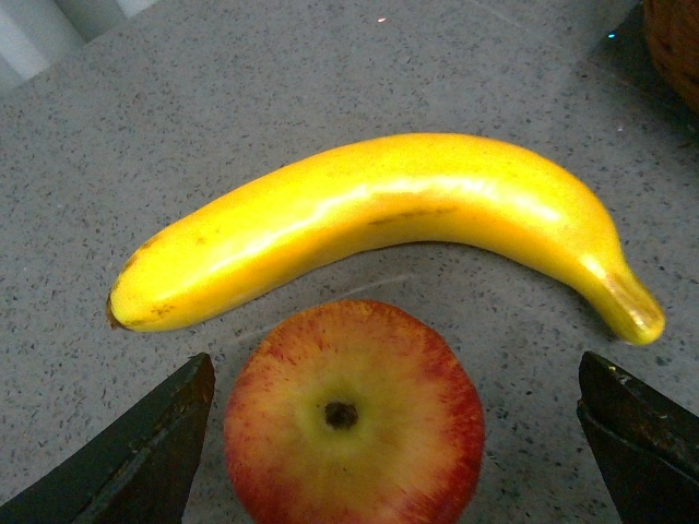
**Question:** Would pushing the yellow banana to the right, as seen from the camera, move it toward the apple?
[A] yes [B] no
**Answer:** B

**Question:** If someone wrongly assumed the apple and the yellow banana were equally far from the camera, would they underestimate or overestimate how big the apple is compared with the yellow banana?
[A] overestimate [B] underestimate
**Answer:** A

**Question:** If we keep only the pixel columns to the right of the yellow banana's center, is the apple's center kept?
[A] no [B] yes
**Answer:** A

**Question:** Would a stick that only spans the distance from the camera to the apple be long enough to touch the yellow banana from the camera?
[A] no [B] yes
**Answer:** A

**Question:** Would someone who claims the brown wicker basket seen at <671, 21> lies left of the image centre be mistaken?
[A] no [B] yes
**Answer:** B

